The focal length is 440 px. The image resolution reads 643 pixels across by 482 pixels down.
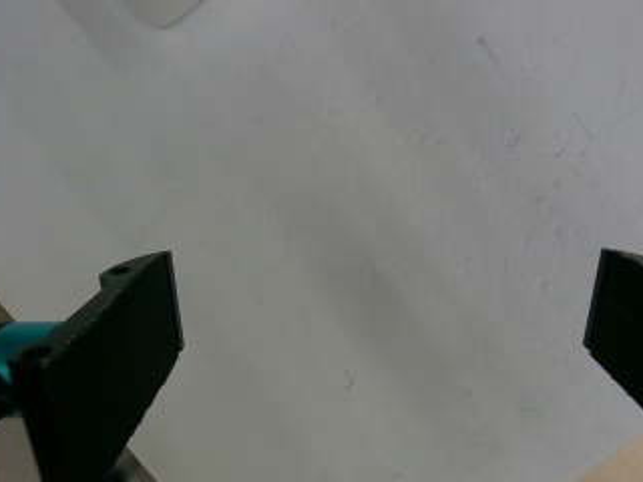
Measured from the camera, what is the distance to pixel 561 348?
0.191 metres

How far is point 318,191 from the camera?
189mm

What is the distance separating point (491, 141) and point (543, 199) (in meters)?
0.034

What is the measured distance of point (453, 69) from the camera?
0.602ft

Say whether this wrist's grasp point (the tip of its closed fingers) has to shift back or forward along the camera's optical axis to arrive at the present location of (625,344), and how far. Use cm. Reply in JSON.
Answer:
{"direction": "back", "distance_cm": 2.7}

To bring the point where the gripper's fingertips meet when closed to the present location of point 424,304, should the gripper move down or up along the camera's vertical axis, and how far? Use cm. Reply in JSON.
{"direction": "down", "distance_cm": 2.2}

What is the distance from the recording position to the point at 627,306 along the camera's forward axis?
0.279 ft

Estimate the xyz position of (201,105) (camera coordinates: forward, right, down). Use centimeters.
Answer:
(18.8, -5.1, -5.8)

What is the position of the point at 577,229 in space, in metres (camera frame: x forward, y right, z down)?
(0.187, 0.112, -0.005)

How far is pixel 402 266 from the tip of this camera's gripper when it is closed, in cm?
8.2

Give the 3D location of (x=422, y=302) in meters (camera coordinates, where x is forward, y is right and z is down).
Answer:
(0.191, 0.045, 0.027)

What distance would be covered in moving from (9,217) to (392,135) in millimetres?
172

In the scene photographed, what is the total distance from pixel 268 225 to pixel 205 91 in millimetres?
63

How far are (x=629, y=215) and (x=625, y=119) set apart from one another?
42mm

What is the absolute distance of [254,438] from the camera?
199 mm

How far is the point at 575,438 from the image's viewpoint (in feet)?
0.634

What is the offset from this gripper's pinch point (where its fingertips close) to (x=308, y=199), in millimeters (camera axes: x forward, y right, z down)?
(78, -18, -24)

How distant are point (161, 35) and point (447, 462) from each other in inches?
8.92

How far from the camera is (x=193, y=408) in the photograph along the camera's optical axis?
19.9 centimetres

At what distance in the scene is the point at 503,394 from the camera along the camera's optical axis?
0.633 ft

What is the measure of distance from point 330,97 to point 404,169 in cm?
4.4

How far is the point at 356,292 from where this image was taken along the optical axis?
0.630 ft
